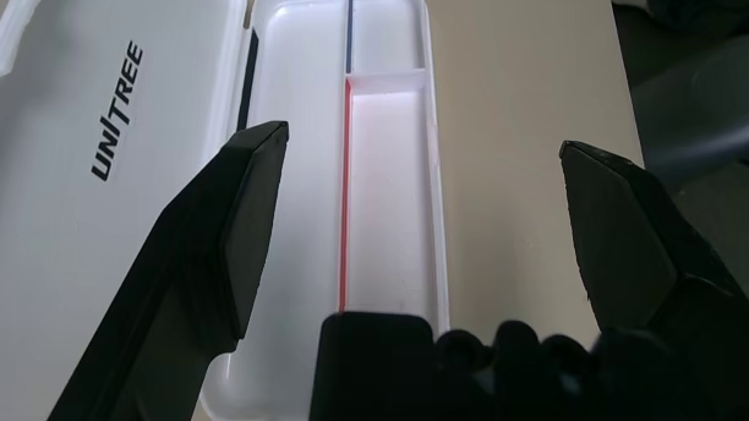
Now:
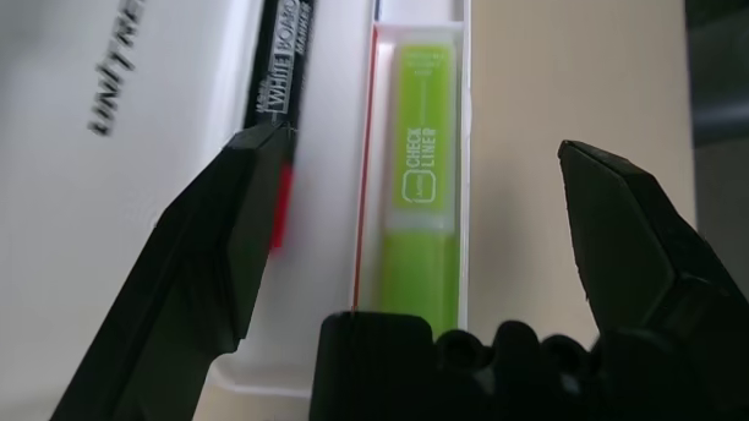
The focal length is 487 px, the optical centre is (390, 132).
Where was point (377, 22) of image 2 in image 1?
[349, 74]
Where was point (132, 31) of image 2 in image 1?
[129, 90]
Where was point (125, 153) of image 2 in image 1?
[122, 196]
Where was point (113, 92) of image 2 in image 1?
[112, 141]
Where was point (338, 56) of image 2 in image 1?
[316, 108]
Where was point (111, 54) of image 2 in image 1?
[113, 109]
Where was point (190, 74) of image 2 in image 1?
[181, 128]
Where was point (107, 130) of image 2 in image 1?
[107, 175]
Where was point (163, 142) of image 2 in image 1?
[157, 188]
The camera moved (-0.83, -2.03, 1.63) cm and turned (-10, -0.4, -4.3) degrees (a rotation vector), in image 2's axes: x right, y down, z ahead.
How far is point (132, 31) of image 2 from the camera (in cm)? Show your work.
Same point in image 1: (129, 90)
Lens distortion: small
With the camera's turn undone = (129, 90) rotated by (10, 0.4, 4.3) degrees = (132, -18)
Parallax in y = -18 − 31 = -49 px
Pixels from centre = -18 − 132 = -150 px
Depth = (focal length × move down − pixels from centre × move ahead) / parallax = (487 × (-2.03) − (-150) × 1.63) / (-49) = (-988.61 − (-244.5)) / (-49) = -744.11 / (-49) = 15.2 cm
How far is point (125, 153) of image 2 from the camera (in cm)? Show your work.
Same point in image 1: (122, 196)
Lens distortion: small
With the camera's turn undone = (122, 196) rotated by (10, 0.4, 4.3) degrees = (127, 91)
Parallax in y = 91 − 153 = -62 px
Pixels from centre = 91 − 132 = -41 px
Depth = (focal length × move down − pixels from centre × move ahead) / parallax = (487 × (-2.03) − (-41) × 1.63) / (-62) = (-988.61 − (-66.83)) / (-62) = -921.78 / (-62) = 14.9 cm
